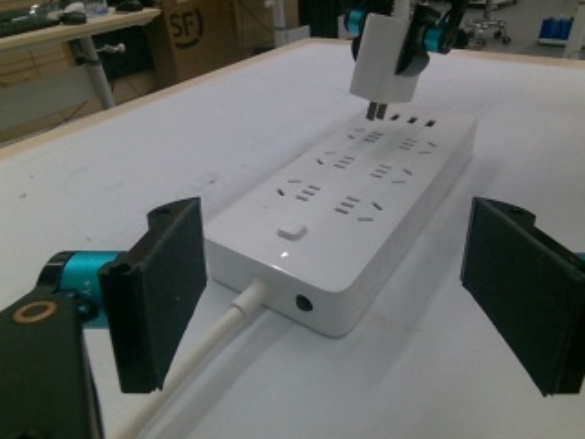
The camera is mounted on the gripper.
Q: how far away is the surface at (322, 145) from the surface at (361, 136)
A: 3.0 centimeters
Q: how far away is the surface at (576, 353) from the surface at (220, 377)
A: 13.5 centimeters
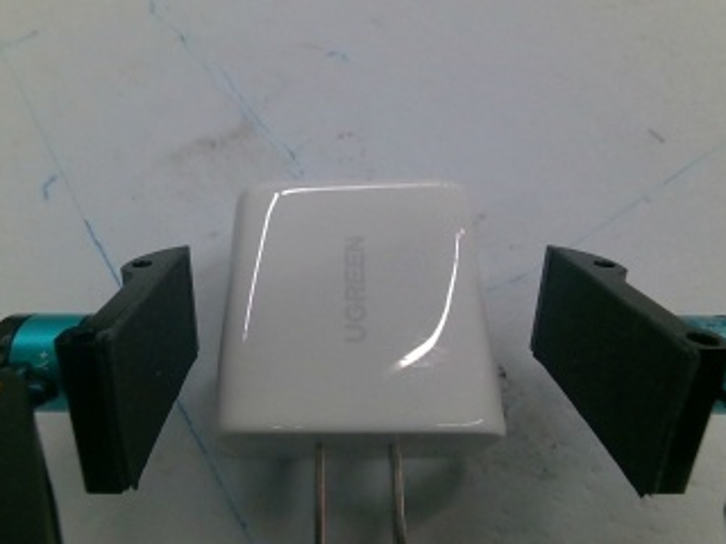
Q: how far away is the surface at (659, 499) from the surface at (193, 55)
A: 17.0 centimeters
Q: how far away is the surface at (706, 157) from the surface at (674, 82)
A: 2.9 centimeters
